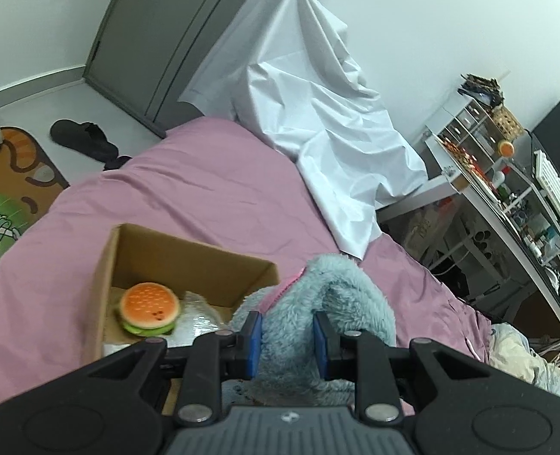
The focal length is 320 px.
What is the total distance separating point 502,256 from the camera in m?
1.069

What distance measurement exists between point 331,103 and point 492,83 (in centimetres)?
57.4

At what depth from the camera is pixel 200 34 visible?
1.032 meters

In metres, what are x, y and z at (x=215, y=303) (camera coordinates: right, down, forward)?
(-0.072, 0.083, 0.340)

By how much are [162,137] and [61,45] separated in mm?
659

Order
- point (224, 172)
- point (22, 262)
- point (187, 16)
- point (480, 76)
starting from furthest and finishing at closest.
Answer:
point (187, 16)
point (480, 76)
point (224, 172)
point (22, 262)

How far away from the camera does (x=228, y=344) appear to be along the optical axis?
0.102 m

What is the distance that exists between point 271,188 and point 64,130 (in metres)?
0.870

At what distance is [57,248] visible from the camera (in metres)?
0.270

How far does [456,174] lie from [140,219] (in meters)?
0.626

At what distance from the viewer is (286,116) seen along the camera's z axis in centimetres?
70.4

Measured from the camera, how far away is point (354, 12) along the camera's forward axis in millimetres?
871

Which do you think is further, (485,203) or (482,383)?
(485,203)

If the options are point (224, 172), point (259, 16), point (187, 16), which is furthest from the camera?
point (187, 16)

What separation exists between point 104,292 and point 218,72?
0.687 m

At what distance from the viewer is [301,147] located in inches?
26.91

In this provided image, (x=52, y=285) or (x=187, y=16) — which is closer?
(x=52, y=285)

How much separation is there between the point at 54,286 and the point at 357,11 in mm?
1098

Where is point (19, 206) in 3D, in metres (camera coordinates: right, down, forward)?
(-0.747, -0.072, 0.687)

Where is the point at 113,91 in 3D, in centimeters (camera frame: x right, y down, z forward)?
(-76.5, -63.2, 123.3)

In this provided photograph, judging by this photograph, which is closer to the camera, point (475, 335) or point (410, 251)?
point (475, 335)

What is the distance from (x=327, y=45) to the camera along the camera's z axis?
2.357 ft

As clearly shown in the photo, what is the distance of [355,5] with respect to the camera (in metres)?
0.858
